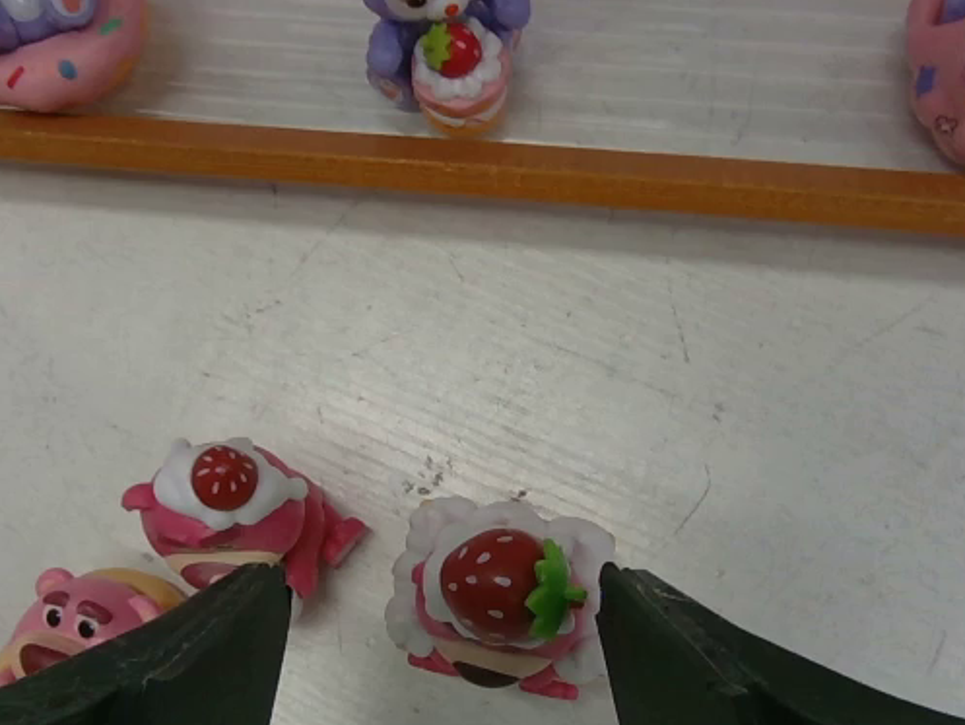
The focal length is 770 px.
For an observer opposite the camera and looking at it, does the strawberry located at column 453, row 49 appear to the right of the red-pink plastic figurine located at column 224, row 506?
no
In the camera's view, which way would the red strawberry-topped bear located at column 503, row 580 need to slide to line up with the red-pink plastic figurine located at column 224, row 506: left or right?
left
